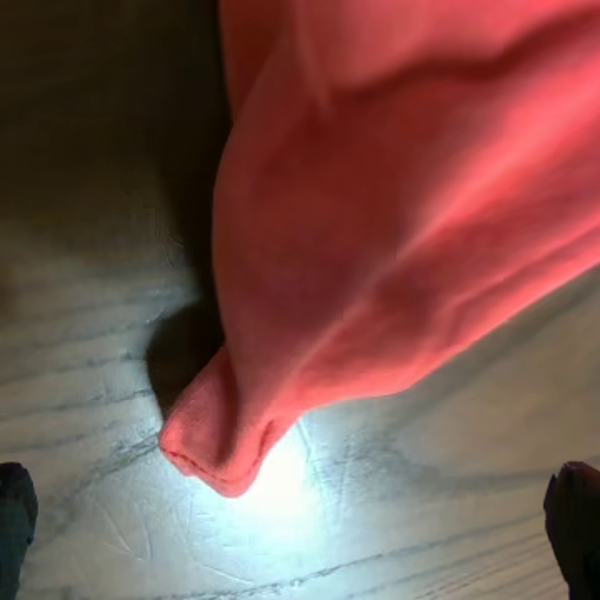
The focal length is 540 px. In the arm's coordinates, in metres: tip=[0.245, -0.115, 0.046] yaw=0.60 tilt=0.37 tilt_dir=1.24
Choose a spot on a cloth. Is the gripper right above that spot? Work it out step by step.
Cloth: at (474, 135)
Where the gripper would land: (241, 402)
Error right in the picture ≈ 0.059 m
Error up in the picture ≈ 0.064 m
Picture right, in the arm's axes = (cos(yaw), sin(yaw)) = (cos(0.60), sin(0.60)) = (0.825, 0.565)
Picture up, in the arm's axes = (-sin(yaw), cos(yaw)) = (-0.565, 0.825)
Move = error right × picture right + error up × picture up = 0.059 × (0.825, 0.565) + 0.064 × (-0.565, 0.825) = (0.013, 0.086) m
Target = tip + move = (0.245, -0.115) + (0.013, 0.086) = (0.258, -0.029) m
Distance to move = √(0.013² + 0.086²) = 0.087 m
Lined up (within 0.02 m)? 0.087 ≥ 0.02, so no
